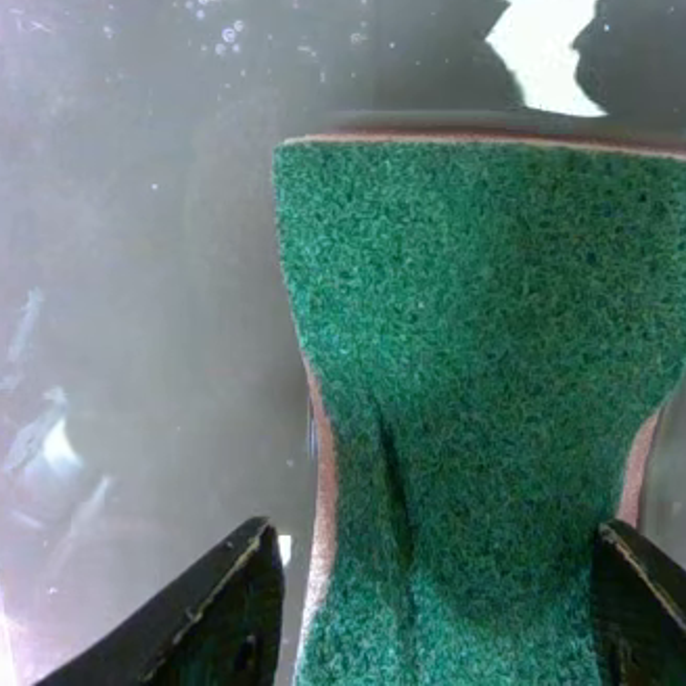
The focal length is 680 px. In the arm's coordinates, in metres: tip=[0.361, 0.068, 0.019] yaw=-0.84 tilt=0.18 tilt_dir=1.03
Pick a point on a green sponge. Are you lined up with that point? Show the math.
Green sponge: pixel (500, 352)
Spot straight below the gripper: (431, 556)
Error right in the image ≈ 0.008 m
Error up in the image ≈ 0.032 m
Image right, in the arm's axes = (cos(yaw), sin(yaw)) = (cos(-0.84), sin(-0.84)) = (0.667, -0.745)
Image up, in the arm's axes = (-sin(yaw), cos(yaw)) = (0.745, 0.667)
Move = error right × image right + error up × image up = 0.008 × (0.667, -0.745) + 0.032 × (0.745, 0.667) = (0.029, 0.015) m
Target = tip + move = (0.361, 0.068) + (0.029, 0.015) = (0.390, 0.083) m
Length of the move = √(0.029² + 0.015²) = 0.033 m
Lined up (within 0.02 m)? 0.033 ≥ 0.02, so no
